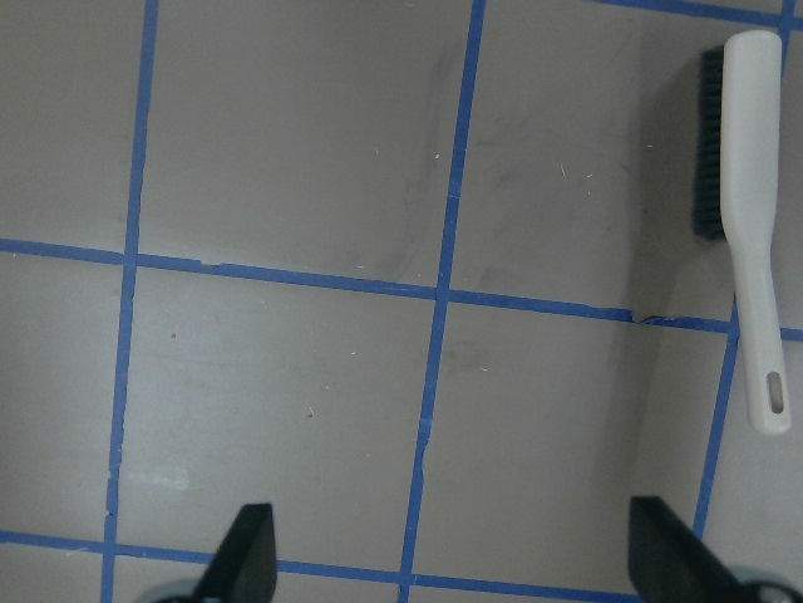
For alignment with the brush handle seen at <759, 339>, would you move the gripper left or right?
Options: left | right
right
Ignoring left-right and up-down, how far ahead of the fingers along the tool axis is the brush handle seen at <759, 339>?
Options: 23.6 centimetres | 14.5 centimetres
23.6 centimetres
how far is the brush handle seen at <759, 339> off the gripper line vertically in the hand cam
0.9 centimetres up
